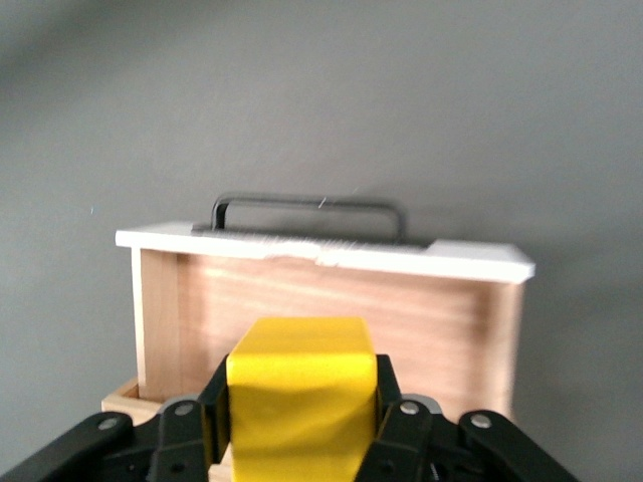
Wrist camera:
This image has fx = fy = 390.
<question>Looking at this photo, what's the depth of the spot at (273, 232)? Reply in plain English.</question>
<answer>Somewhere near 0.479 m.</answer>
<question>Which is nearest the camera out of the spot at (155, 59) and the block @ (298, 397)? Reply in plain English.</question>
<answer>The block @ (298, 397) is closest.</answer>
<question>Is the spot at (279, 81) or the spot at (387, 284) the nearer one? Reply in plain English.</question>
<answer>The spot at (387, 284) sits closer.</answer>
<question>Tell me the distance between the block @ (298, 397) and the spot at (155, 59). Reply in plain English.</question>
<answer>Just about 0.486 m.</answer>
